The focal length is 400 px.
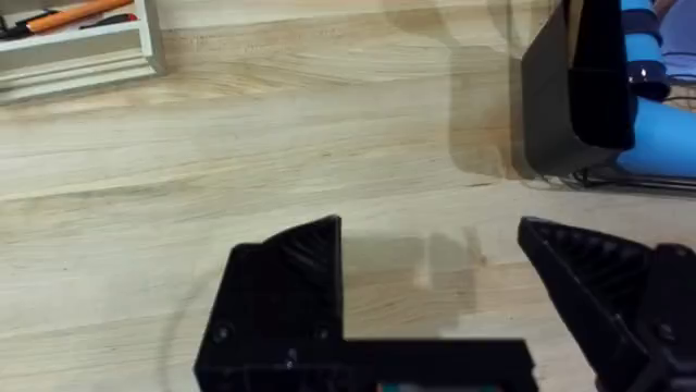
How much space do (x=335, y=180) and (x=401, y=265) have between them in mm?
118

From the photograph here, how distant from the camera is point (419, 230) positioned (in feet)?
1.433

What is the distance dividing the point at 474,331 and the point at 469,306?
0.084ft

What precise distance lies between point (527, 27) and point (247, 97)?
1.192ft

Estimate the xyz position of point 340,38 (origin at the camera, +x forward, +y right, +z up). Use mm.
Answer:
(485, -5, 197)

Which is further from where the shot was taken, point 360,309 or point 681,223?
point 681,223

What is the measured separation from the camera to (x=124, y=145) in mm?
438

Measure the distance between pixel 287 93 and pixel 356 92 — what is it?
8.1 centimetres

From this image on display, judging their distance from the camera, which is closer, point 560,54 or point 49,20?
point 560,54

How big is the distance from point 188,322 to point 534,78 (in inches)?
17.09

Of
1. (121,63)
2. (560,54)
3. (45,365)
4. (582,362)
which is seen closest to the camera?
(560,54)

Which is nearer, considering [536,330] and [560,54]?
[560,54]

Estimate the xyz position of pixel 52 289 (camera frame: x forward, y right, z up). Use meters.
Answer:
(0.401, -0.296, -0.090)

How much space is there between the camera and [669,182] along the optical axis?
44.7 cm

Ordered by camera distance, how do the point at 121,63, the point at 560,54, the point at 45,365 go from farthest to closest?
the point at 121,63
the point at 45,365
the point at 560,54

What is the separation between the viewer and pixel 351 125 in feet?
1.509

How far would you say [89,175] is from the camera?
428 millimetres

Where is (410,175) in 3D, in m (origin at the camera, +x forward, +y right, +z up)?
(0.451, 0.075, 0.028)

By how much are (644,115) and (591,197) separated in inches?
4.51

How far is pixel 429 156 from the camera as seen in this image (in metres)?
0.457

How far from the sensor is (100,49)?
44.4 cm

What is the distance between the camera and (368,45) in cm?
48.5

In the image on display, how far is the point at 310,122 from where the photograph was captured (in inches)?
18.02
